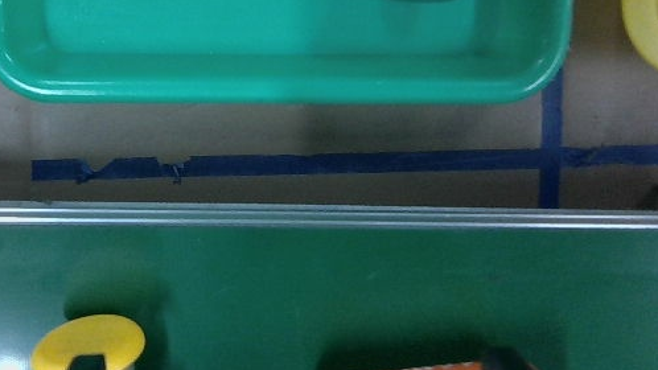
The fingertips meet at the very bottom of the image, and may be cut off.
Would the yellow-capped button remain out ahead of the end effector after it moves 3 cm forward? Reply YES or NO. YES
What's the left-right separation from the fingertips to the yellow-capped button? 6.0 cm to the left
